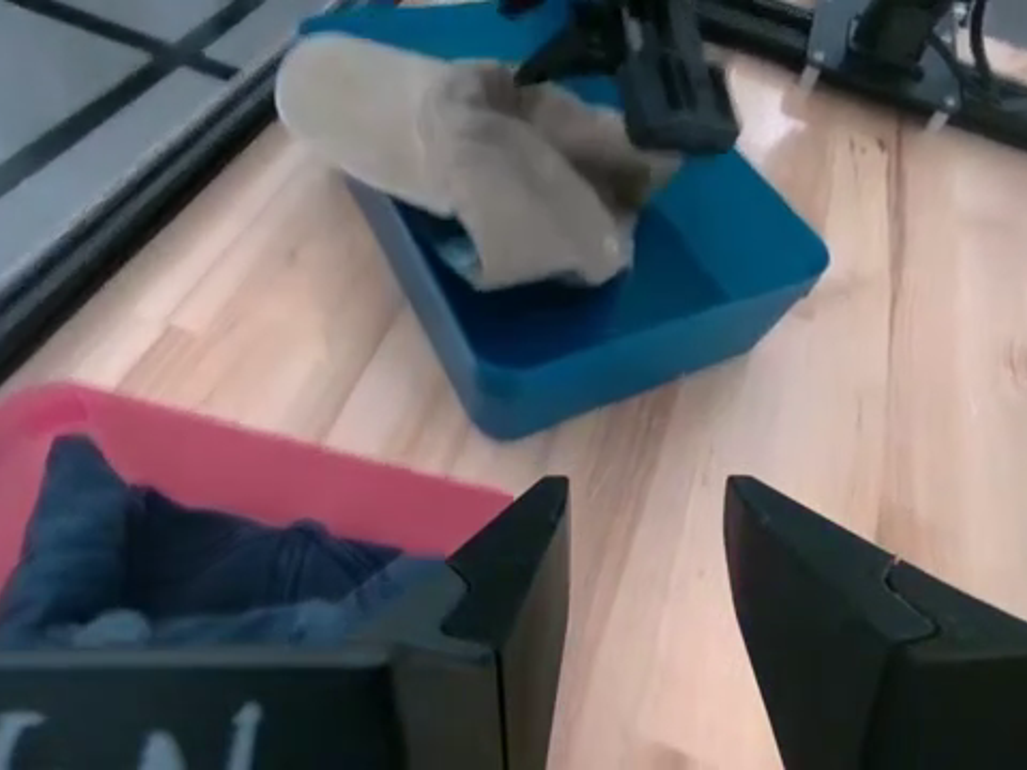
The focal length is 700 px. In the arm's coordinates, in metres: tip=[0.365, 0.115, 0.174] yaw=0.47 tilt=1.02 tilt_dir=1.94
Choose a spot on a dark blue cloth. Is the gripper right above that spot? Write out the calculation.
Dark blue cloth: pixel (178, 567)
Where the gripper would land: (533, 752)
Offset right in the image ≈ -0.136 m
Offset up in the image ≈ 0.052 m
Image right, in the arm's axes = (cos(yaw), sin(yaw)) = (cos(0.47), sin(0.47)) = (0.892, 0.453)
Image up, in the arm's axes = (-sin(yaw), cos(yaw)) = (-0.453, 0.892)
Move = offset right * image right + offset up * image up = -0.136 * (0.892, 0.453) + 0.052 * (-0.453, 0.892) = (-0.145, -0.015) m
Target = tip + move = (0.365, 0.115) + (-0.145, -0.015) = (0.220, 0.100) m
Distance to move = sqrt((-0.145)^2 + (-0.015)^2) = 0.146 m
Lined up (within 0.02 m)? 0.146 >= 0.02, so no
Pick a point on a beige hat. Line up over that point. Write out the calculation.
Beige hat: pixel (476, 159)
Where the gripper would land: (533, 752)
Offset right in the image ≈ -0.046 m
Offset up in the image ≈ 0.216 m
Image right, in the arm's axes = (cos(yaw), sin(yaw)) = (cos(0.47), sin(0.47)) = (0.892, 0.453)
Image up, in the arm's axes = (-sin(yaw), cos(yaw)) = (-0.453, 0.892)
Move = offset right * image right + offset up * image up = -0.046 * (0.892, 0.453) + 0.216 * (-0.453, 0.892) = (-0.139, 0.172) m
Target = tip + move = (0.365, 0.115) + (-0.139, 0.172) = (0.226, 0.287) m
Distance to move = sqrt((-0.139)^2 + 0.172^2) = 0.221 m
Lined up before the move (within 0.02 m)? 0.221 >= 0.02, so no
